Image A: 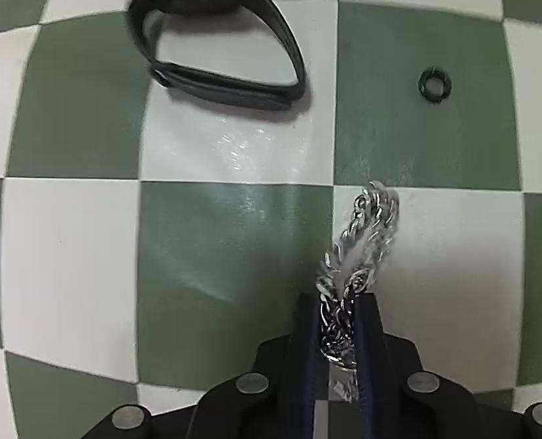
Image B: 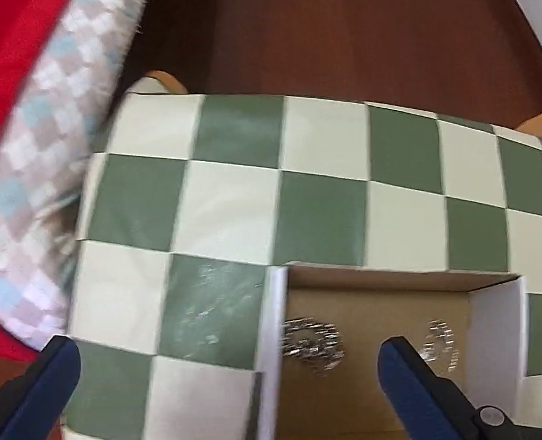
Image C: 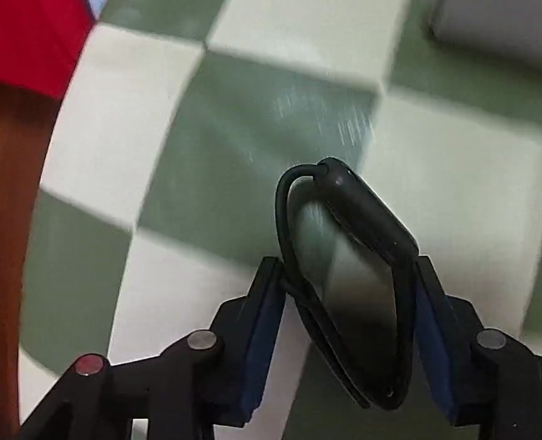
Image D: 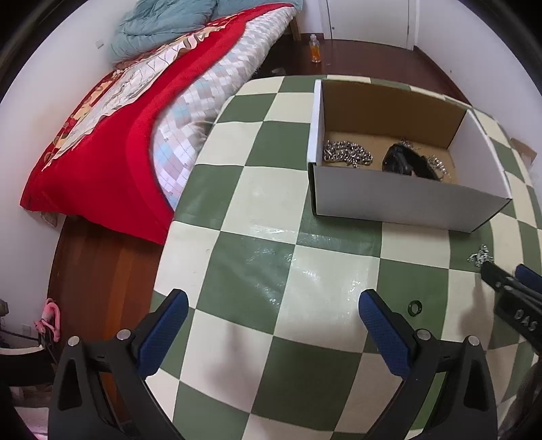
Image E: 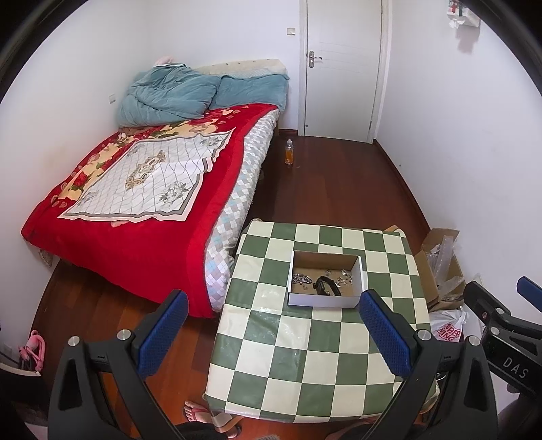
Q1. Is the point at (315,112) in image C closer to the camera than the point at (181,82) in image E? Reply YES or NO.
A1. YES.

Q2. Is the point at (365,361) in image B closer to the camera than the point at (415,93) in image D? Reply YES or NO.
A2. NO.

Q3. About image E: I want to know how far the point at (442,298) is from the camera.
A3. Approx. 73.5 cm.

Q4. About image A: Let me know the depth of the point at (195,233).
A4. Approx. 14.9 cm.

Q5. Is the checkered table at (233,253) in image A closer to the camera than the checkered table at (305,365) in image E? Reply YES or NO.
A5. YES.

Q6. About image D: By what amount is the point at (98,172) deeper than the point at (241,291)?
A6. Approx. 12.2 cm.

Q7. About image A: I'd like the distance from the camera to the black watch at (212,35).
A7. Approx. 15.5 cm.

